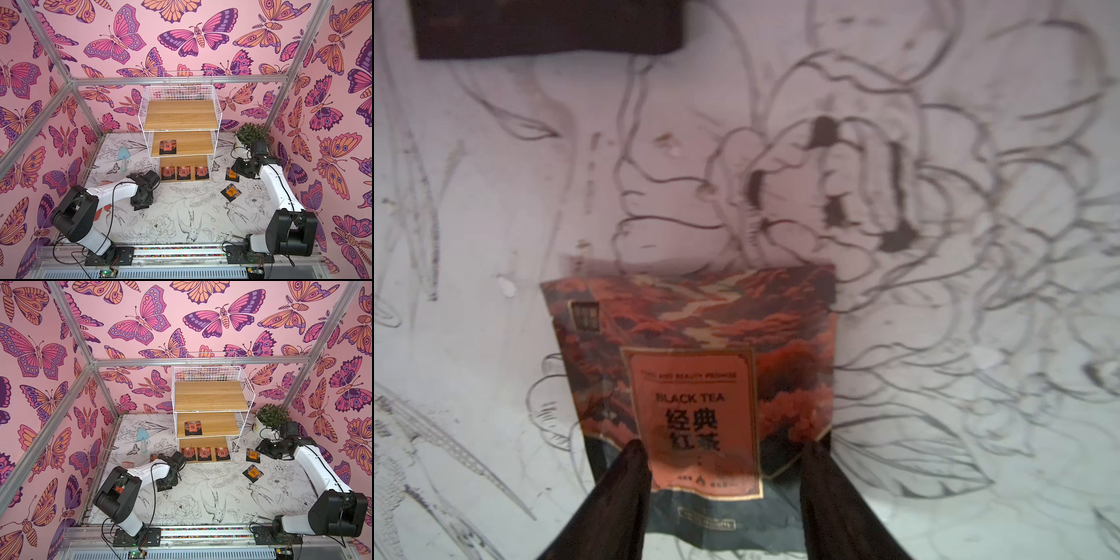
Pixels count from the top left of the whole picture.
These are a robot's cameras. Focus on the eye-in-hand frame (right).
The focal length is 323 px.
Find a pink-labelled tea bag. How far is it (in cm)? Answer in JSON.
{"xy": [694, 373], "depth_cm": 8.5}
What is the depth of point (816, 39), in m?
0.07
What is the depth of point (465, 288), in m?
0.10
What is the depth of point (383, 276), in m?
0.11
